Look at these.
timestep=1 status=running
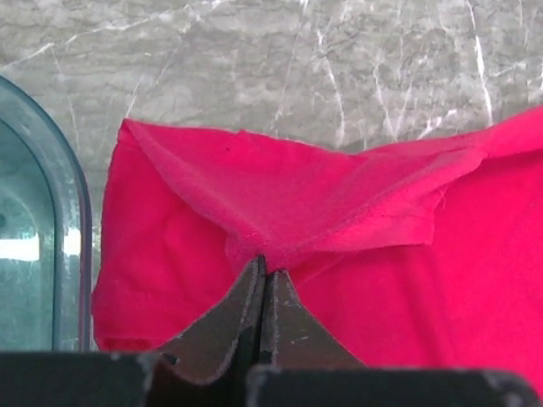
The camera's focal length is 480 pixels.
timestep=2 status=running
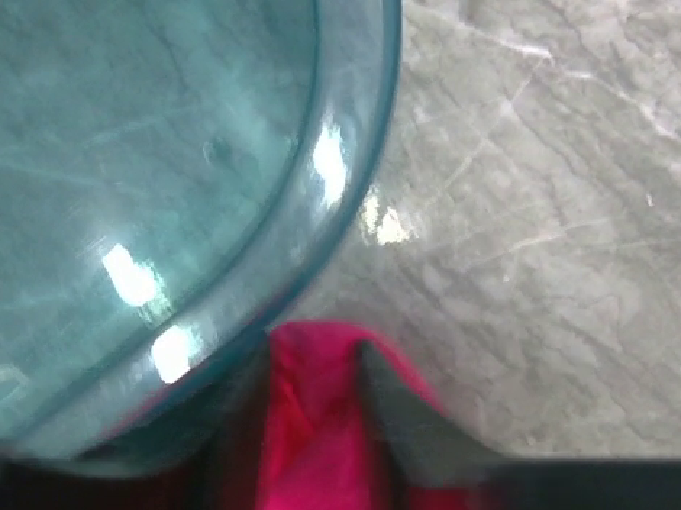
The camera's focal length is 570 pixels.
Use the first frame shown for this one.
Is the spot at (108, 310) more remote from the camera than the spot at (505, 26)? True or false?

false

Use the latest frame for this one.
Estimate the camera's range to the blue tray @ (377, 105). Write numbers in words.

nineteen centimetres

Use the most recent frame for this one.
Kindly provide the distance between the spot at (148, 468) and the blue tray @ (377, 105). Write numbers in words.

fifteen centimetres

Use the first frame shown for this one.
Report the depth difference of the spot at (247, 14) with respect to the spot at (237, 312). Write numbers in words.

twenty-three centimetres

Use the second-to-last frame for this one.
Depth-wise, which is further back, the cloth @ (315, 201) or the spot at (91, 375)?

the cloth @ (315, 201)

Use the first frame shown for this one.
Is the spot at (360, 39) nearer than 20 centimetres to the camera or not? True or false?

false

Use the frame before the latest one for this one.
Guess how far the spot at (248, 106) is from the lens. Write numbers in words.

thirty-two centimetres

